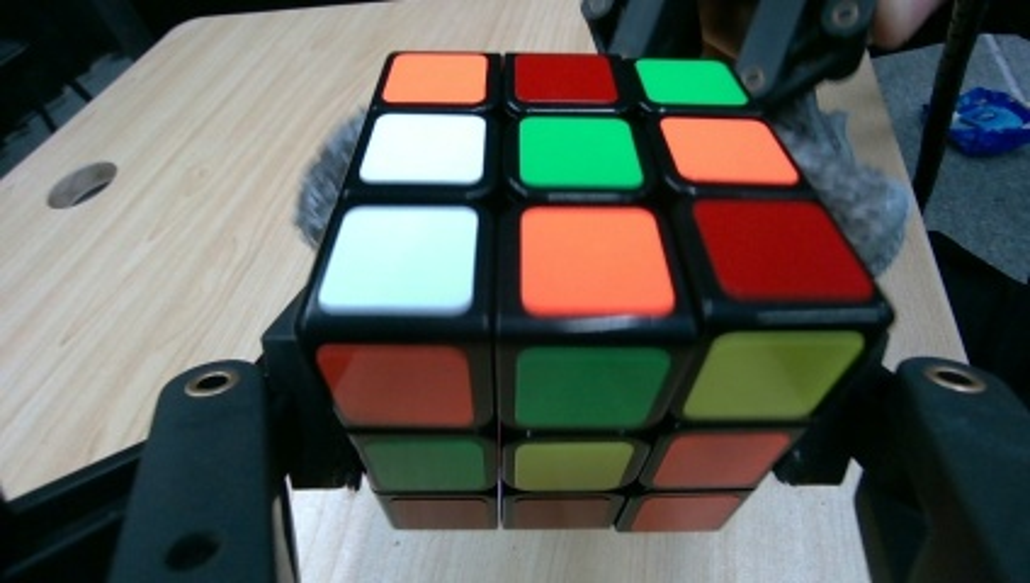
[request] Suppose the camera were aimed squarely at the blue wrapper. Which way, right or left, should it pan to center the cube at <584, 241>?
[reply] Left.
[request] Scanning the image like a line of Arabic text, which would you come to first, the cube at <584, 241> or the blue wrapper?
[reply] The blue wrapper.
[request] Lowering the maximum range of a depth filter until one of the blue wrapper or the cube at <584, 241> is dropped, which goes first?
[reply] The blue wrapper.
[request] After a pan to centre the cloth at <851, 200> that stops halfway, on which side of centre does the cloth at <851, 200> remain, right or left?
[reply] Right.
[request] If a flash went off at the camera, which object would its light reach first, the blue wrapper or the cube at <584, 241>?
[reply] The cube.
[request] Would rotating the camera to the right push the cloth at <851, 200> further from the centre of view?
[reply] No.
